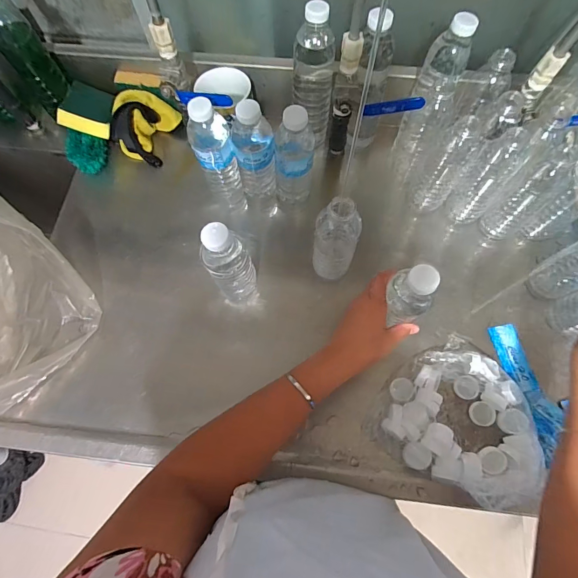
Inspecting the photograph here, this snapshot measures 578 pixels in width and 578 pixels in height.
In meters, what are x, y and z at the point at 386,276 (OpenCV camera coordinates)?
(0.116, -0.015, 0.431)

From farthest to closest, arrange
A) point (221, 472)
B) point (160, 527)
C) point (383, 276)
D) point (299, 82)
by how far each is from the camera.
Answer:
point (299, 82) > point (383, 276) > point (221, 472) > point (160, 527)

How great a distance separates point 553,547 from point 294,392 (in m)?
0.274

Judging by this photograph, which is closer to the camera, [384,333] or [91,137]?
[384,333]

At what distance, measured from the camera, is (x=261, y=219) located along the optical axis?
62.7 centimetres

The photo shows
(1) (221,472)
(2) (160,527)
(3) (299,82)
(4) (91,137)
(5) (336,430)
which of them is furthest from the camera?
(4) (91,137)

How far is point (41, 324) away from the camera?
52.3 cm

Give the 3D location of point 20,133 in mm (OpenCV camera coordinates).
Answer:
(-521, -302, 703)

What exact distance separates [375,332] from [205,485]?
0.791ft

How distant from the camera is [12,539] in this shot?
1.246m

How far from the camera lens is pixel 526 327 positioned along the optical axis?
0.547 m

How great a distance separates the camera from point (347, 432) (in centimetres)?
48.7

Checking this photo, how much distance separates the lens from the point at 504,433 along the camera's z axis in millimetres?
476

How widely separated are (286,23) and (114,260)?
494mm

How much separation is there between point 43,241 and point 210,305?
239 mm

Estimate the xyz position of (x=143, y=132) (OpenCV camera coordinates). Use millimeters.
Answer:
(-256, -274, 636)

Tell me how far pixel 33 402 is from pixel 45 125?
51.4 centimetres

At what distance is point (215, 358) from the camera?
54.2cm

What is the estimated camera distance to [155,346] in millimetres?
539

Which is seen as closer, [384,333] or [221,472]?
[221,472]

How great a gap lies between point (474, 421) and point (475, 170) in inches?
14.20

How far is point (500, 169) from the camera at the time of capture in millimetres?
519

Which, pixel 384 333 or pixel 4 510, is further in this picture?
pixel 4 510
